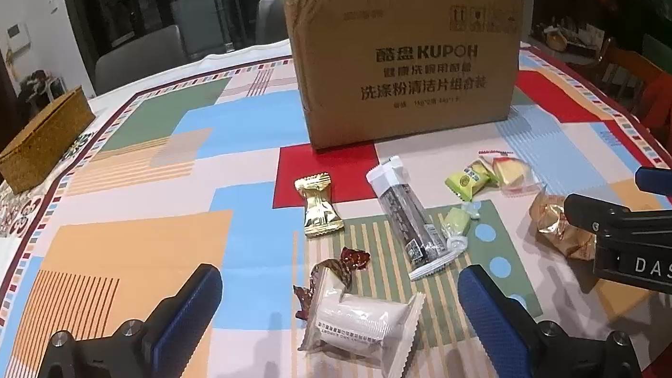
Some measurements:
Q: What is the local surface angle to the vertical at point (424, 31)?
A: 1 degree
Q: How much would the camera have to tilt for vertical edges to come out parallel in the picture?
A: 43 degrees
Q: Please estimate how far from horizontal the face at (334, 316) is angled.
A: 21 degrees
